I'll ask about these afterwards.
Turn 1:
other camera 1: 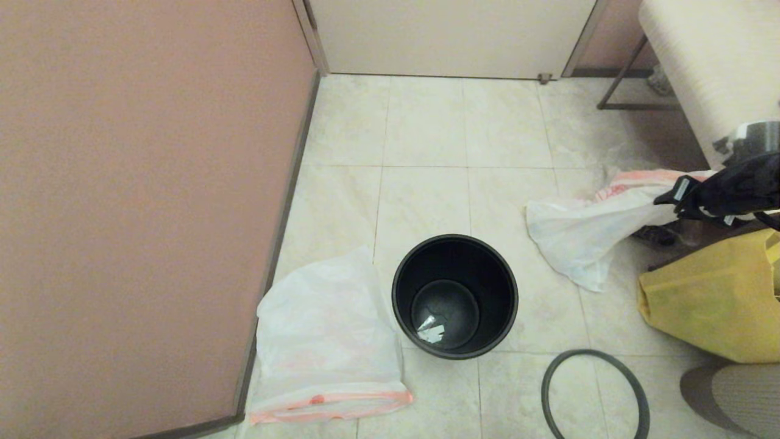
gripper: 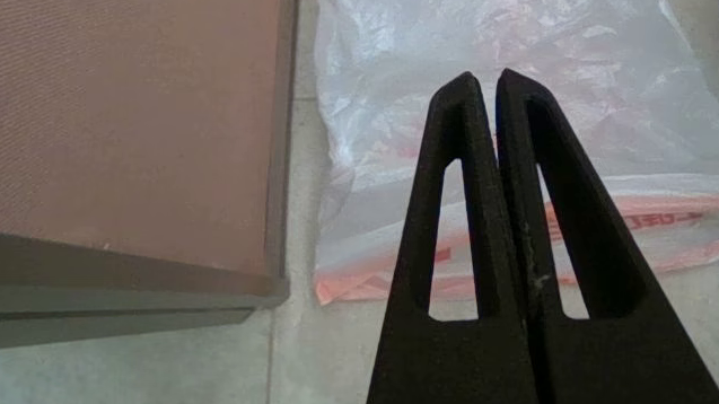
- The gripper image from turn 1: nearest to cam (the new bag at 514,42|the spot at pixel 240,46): the spot at pixel 240,46
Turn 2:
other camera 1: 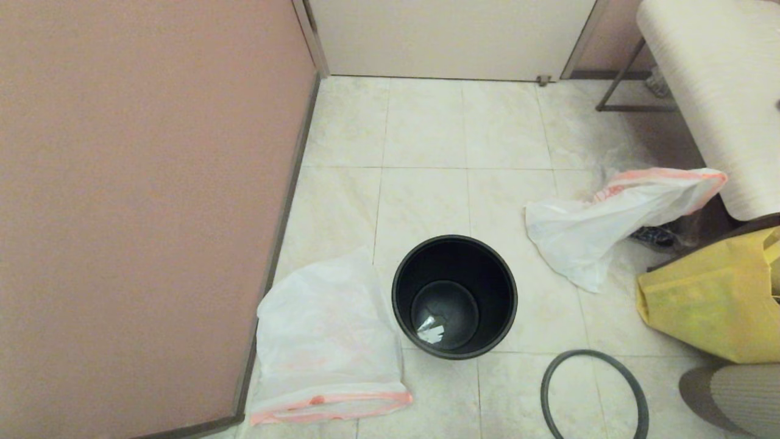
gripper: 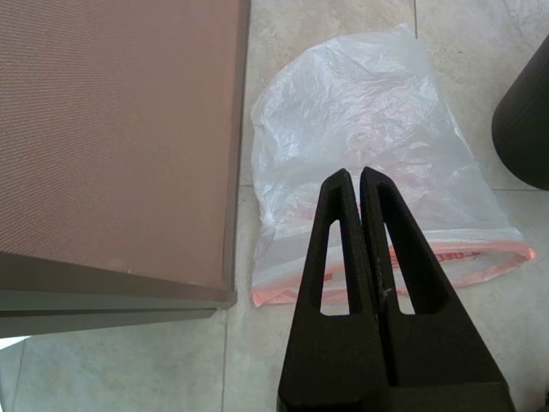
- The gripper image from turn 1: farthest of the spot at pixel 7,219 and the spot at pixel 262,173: the spot at pixel 262,173
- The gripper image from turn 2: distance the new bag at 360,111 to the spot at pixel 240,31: 0.239 m
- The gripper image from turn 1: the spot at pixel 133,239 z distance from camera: 0.377 m
